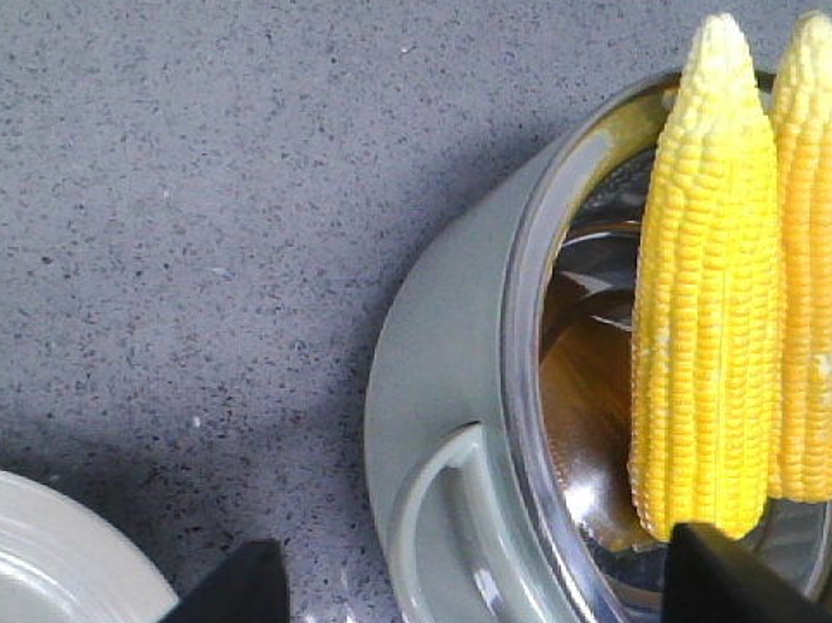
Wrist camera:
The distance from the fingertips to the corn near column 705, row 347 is 17.6 cm.
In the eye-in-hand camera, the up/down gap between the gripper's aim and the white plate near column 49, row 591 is 9.4 cm down.
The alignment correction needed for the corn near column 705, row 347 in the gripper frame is 7.7 cm right and 2.2 cm down.
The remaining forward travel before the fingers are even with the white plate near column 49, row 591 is 13.2 cm.
